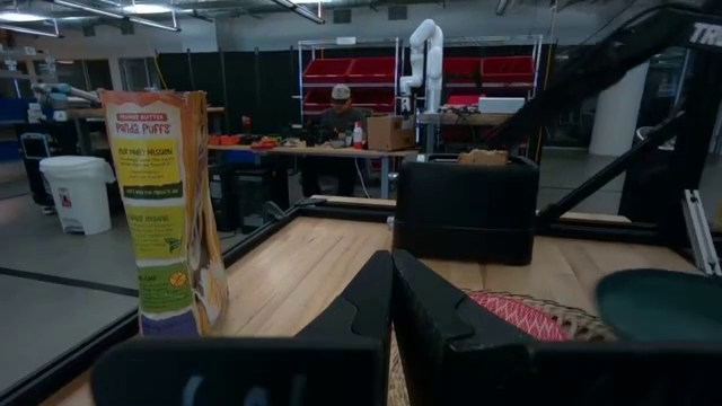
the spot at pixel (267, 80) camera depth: 482cm
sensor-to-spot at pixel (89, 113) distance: 346cm
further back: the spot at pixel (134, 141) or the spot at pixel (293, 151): the spot at pixel (293, 151)
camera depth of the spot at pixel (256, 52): 481cm
